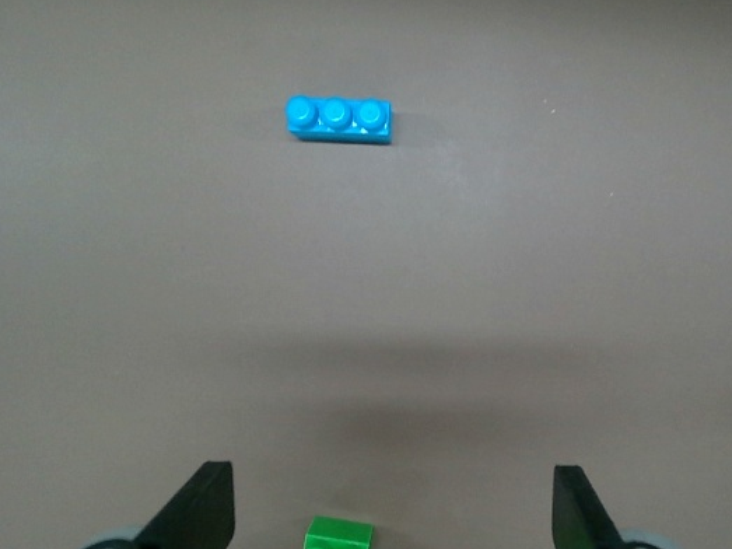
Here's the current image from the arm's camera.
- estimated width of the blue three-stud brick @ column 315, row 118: 4cm
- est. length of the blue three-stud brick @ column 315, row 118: 9cm
